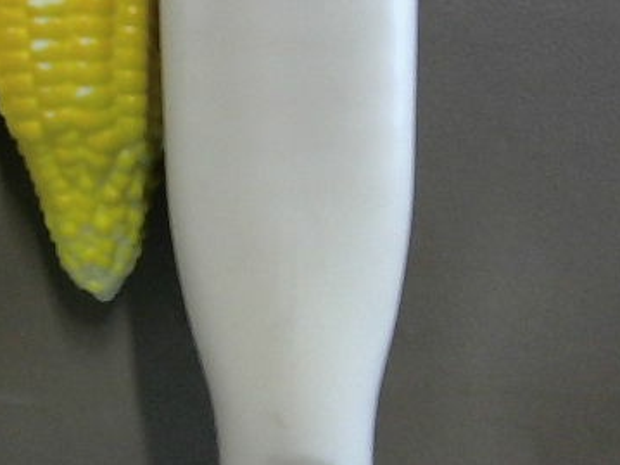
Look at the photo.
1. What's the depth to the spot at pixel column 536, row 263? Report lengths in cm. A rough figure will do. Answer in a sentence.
The range from the camera to the spot at pixel column 536, row 263 is 19 cm.
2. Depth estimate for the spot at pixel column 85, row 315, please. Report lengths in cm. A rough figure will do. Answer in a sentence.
The spot at pixel column 85, row 315 lies at roughly 19 cm from the camera.
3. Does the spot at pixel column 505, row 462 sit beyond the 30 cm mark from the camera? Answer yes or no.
No
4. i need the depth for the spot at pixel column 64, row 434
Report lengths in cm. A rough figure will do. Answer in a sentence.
The camera is separated from the spot at pixel column 64, row 434 by 20 cm.
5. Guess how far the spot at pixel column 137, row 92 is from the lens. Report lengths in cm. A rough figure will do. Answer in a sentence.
The spot at pixel column 137, row 92 appears at a camera distance of 14 cm.
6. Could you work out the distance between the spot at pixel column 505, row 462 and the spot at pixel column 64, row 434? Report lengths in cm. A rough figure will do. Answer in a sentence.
As the crow flies, the spot at pixel column 505, row 462 to the spot at pixel column 64, row 434 is 11 cm.
